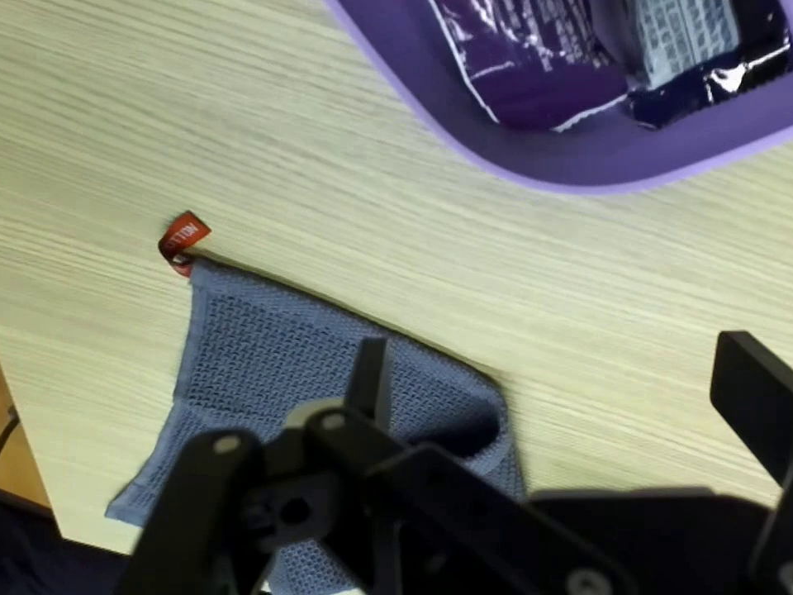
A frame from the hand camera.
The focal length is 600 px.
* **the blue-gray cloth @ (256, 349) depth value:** 316 millimetres
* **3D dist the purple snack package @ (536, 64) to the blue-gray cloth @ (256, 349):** 211 millimetres
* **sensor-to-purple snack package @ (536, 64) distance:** 175 millimetres
